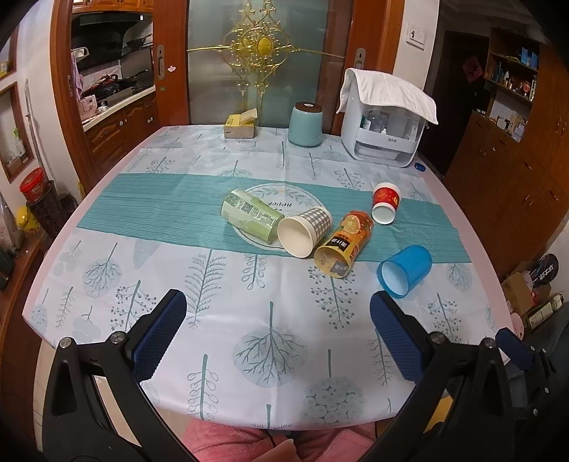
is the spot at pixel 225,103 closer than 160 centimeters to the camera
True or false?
True.
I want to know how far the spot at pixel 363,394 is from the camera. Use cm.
21.7 centimeters.
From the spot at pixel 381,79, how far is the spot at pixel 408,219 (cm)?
42.1 centimeters.
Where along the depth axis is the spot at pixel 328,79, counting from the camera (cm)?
71.3 centimeters.
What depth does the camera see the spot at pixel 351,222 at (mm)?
372 millimeters.
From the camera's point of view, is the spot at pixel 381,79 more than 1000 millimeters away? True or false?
False.
